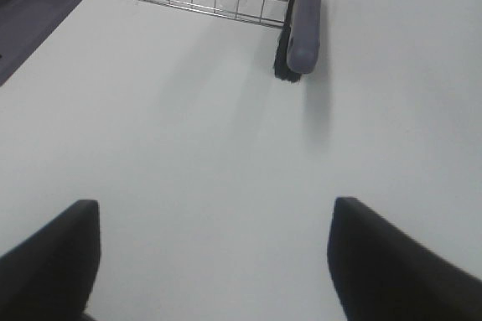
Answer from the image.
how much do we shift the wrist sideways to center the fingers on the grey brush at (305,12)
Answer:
10.5 cm right
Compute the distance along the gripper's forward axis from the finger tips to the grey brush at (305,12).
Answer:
Roughly 35.7 cm
